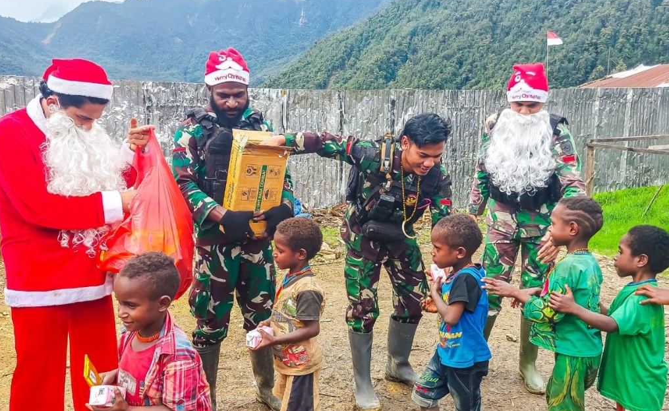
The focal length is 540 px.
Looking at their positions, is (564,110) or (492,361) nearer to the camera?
(492,361)

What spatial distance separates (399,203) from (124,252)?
5.73 ft

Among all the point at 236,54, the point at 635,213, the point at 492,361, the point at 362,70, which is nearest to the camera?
the point at 236,54

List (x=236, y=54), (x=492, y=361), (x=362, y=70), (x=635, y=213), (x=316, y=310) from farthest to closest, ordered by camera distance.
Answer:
(x=362, y=70) → (x=635, y=213) → (x=492, y=361) → (x=236, y=54) → (x=316, y=310)

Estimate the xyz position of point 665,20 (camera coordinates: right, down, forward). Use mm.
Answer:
(16789, -9400, 27573)

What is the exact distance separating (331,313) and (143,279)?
359cm

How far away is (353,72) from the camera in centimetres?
2683

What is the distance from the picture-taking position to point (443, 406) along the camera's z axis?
147 inches

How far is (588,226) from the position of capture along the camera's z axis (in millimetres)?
2751

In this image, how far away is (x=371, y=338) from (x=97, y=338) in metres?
1.79

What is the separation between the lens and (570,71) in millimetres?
25973

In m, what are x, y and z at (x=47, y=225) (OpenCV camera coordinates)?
(-1.30, 0.09, 2.41)

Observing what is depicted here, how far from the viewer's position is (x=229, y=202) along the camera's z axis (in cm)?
312

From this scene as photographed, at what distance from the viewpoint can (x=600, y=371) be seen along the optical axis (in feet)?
9.53

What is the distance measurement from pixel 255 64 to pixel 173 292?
6798cm

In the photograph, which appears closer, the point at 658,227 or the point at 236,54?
the point at 658,227

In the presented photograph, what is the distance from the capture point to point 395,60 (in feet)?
89.1

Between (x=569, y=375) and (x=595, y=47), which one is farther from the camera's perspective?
(x=595, y=47)

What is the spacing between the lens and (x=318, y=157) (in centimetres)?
850

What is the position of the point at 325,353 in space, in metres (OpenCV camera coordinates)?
(-0.07, 1.25, 4.53)

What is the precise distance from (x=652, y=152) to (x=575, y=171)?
358cm

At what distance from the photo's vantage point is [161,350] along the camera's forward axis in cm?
204

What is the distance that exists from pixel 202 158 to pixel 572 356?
7.65ft
